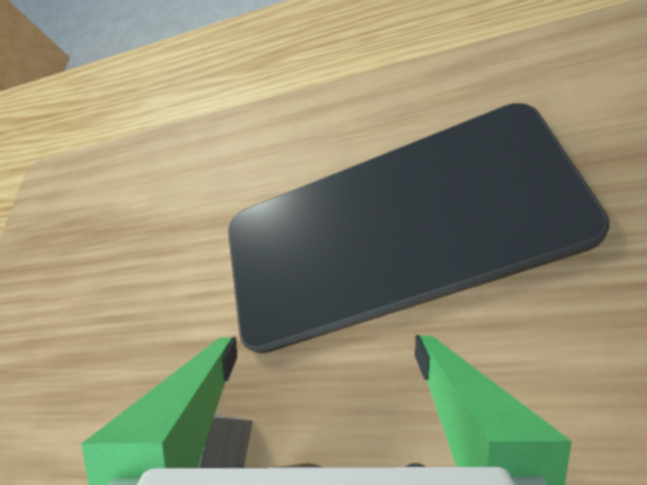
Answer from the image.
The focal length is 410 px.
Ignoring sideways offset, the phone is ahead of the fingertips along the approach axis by 46 millimetres.
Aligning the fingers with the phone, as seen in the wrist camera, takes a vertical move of 32 millimetres up.
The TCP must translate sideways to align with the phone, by 37 millimetres to the right.
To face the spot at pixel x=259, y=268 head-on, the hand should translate 32 millimetres to the left and 10 millimetres up.
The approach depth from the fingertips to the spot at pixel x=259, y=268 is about 59 millimetres.
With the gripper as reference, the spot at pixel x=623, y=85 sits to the right.
